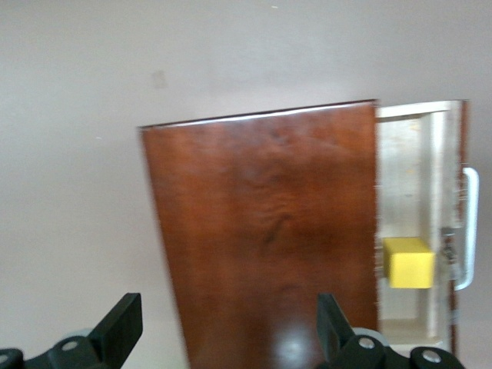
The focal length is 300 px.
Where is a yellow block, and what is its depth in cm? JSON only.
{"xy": [409, 259], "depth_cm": 36.0}
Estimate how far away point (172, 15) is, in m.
0.493
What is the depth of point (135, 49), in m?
0.516
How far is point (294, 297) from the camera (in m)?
0.362
